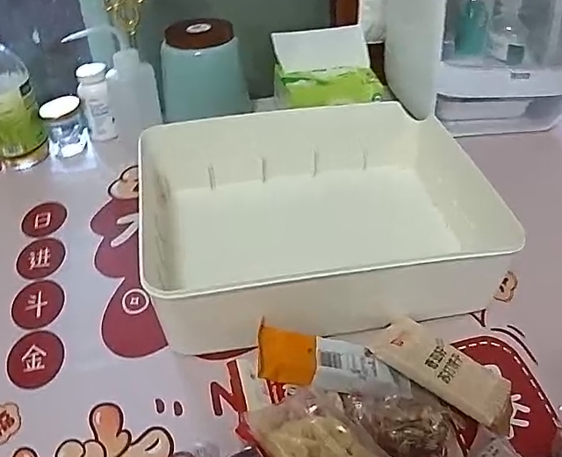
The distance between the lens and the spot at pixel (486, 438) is 34.9 centimeters.
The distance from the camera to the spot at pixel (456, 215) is 53.7 centimeters.
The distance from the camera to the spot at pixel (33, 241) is 54.8 centimeters.
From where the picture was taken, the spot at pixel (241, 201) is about 58.5 centimeters away.
